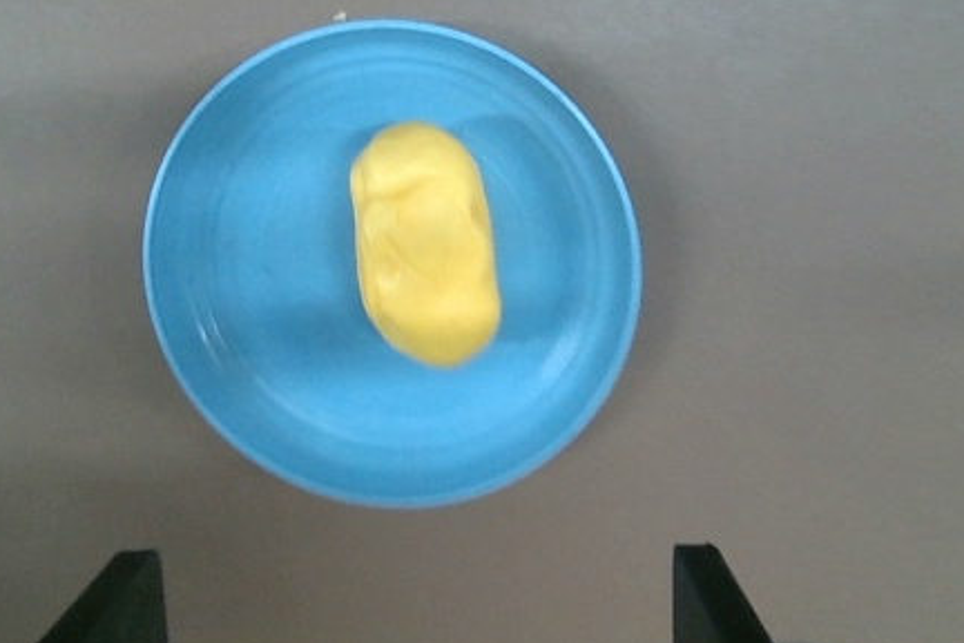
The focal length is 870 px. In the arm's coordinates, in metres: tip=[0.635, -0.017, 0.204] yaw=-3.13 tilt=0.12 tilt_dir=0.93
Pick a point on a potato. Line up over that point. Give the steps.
Potato: at (422, 242)
Where the gripper would land: (473, 325)
Offset right in the image ≈ -0.018 m
Offset up in the image ≈ 0.031 m
Image right, in the arm's axes = (cos(yaw), sin(yaw)) = (cos(-3.13), sin(-3.13)) = (-1.000, -0.012)
Image up, in the arm's axes = (-sin(yaw), cos(yaw)) = (0.012, -1.000)
Move = offset right × image right + offset up × image up = -0.018 × (-1.000, -0.012) + 0.031 × (0.012, -1.000) = (0.018, -0.031) m
Target = tip + move = (0.635, -0.017) + (0.018, -0.031) = (0.653, -0.048) m
Length of the move = √(0.018² + (-0.031)²) = 0.036 m
Lined up to begin with (within 0.02 m)? 0.036 ≥ 0.02, so no
